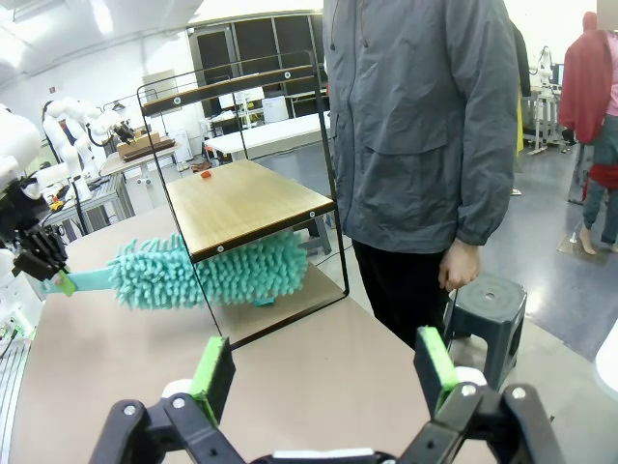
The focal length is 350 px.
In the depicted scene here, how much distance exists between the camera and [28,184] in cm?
36.9

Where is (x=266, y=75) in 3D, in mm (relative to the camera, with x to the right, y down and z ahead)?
(-49, -189, 366)

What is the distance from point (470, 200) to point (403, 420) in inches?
14.04

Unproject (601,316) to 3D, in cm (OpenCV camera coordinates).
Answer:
(134.2, 34.8, 116.3)

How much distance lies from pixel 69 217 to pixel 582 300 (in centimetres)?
305.8

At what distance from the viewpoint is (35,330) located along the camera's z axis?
2.544 feet

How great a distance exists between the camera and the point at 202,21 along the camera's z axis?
509.5cm

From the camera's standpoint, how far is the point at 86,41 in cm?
384.8

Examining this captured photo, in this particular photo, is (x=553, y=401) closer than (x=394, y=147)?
No

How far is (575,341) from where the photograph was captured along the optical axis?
1.11 m

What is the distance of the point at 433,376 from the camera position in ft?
0.36

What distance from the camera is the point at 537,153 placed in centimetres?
319.9

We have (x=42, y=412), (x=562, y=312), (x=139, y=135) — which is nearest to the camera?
(x=42, y=412)

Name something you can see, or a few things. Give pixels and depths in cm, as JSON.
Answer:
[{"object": "teal chenille duster", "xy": [209, 271], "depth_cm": 46.5}, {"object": "person", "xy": [425, 116], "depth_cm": 51.7}]

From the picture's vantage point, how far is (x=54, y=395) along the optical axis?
1.335 feet

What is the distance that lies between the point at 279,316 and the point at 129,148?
2354 millimetres

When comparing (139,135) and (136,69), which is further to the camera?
(136,69)

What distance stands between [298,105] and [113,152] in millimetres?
4338
